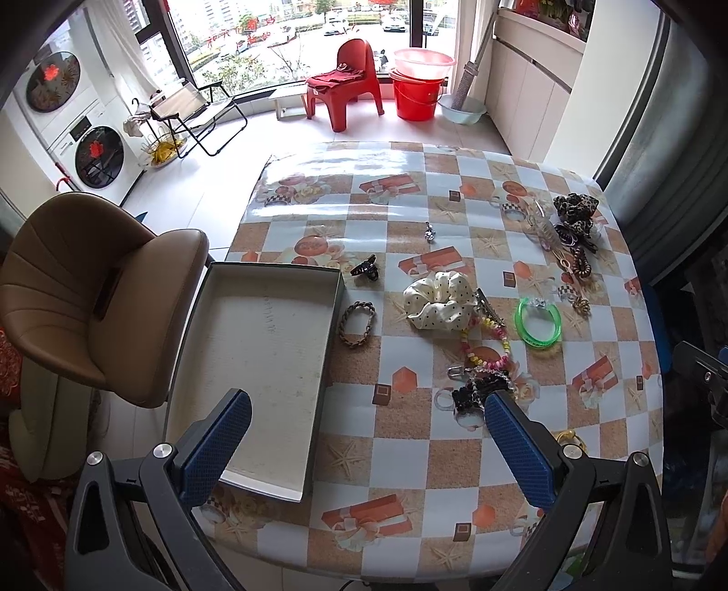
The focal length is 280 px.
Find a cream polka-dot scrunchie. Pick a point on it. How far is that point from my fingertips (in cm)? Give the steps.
Where the fingertips would meet: at (366, 383), depth: about 13.1 cm
Cream polka-dot scrunchie: at (439, 300), depth: about 35.2 cm
Forward = object depth - fingertip depth = 35.2 - 13.1 = 22.1 cm
Right of the fingertips: about 9.3 cm
Down from the fingertips: about -4.8 cm
Total distance = sqrt(forward^2 + right^2 + down^2) = sqrt(22.1^2 + 9.3^2 + (-4.8)^2) = 24.5 cm
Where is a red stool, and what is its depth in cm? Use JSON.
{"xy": [346, 91], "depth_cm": 126.3}
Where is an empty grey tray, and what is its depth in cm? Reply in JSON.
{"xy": [255, 364], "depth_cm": 34.7}
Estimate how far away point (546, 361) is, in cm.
32.8
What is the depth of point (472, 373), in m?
0.322
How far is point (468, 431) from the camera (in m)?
0.302
